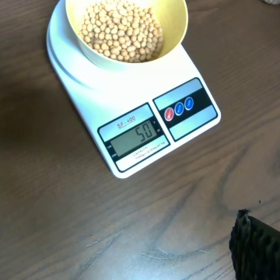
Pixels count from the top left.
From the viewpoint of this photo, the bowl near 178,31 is 10.2 inches away.
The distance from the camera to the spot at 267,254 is 3.2 inches.
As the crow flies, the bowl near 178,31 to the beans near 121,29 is 2.3 inches.
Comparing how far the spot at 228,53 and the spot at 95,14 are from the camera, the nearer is the spot at 95,14.
